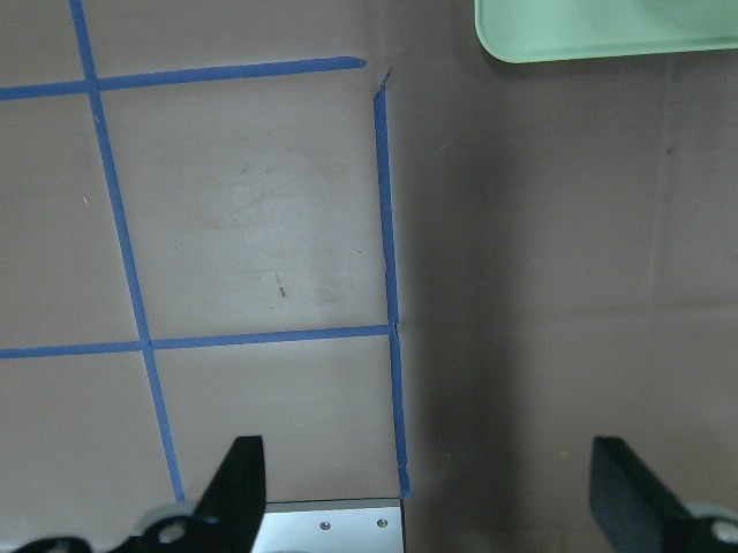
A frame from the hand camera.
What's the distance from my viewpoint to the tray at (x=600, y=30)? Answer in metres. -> 0.437
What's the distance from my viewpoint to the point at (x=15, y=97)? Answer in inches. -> 18.0
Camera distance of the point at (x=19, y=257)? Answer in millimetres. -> 503
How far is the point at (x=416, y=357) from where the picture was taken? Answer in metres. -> 0.529
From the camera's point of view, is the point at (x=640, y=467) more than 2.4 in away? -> yep
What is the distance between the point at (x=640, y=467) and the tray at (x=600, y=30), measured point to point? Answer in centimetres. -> 41.9
